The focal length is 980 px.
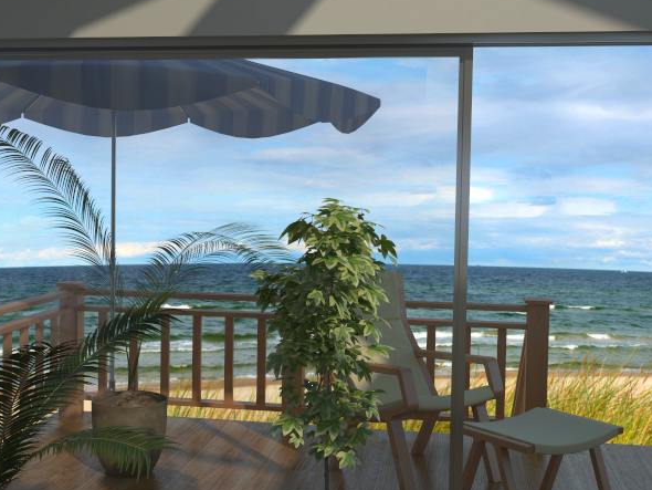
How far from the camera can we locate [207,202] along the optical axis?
3.81m

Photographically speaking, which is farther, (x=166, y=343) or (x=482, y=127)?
(x=482, y=127)

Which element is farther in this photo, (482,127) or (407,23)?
(482,127)

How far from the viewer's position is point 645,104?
9816 mm

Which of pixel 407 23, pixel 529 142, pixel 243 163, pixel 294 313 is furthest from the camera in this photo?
pixel 529 142

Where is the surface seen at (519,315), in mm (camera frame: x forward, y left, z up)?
(10135, -1982, -723)

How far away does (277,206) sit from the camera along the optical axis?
3767 mm

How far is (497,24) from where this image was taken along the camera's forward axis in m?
3.49

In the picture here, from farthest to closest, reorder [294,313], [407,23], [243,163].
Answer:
[243,163], [407,23], [294,313]

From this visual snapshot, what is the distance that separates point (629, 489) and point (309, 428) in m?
1.90

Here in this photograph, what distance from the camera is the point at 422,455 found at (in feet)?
12.3

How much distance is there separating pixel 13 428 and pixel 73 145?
1392 mm

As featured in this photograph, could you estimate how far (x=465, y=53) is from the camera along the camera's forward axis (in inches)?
142

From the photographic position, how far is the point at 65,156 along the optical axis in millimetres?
3878

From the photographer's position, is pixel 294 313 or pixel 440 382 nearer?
pixel 294 313

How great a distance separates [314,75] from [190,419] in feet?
4.69

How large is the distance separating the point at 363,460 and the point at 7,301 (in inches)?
61.8

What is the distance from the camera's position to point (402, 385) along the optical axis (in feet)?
12.3

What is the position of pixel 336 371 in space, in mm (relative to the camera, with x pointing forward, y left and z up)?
(3146, -33, -403)

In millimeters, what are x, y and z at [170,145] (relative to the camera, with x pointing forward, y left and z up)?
(3815, 609, 390)

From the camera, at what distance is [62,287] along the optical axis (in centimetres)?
391

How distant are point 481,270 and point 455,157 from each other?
6590 millimetres

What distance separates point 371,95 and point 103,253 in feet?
4.04
